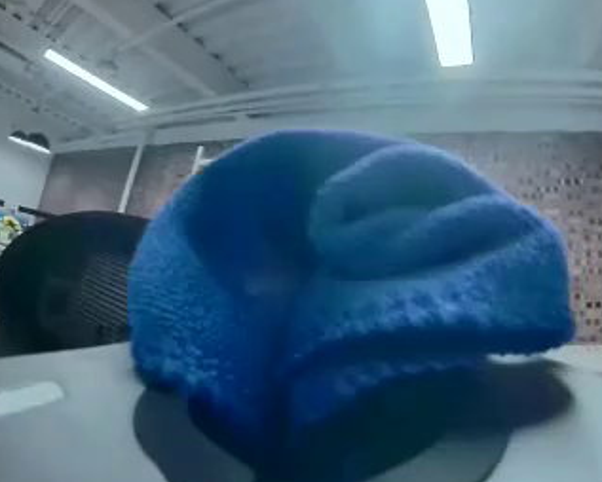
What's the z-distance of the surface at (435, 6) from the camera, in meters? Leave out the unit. 0.9
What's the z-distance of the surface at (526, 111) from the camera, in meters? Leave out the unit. 1.7
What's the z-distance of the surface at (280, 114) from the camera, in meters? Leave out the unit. 2.9
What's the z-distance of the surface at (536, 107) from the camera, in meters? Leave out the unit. 1.7
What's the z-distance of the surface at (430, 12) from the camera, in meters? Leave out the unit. 1.0
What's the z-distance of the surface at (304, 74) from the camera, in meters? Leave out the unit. 2.6
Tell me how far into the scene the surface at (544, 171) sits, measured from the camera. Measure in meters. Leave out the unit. 1.7
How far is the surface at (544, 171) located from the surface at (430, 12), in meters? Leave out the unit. 1.5
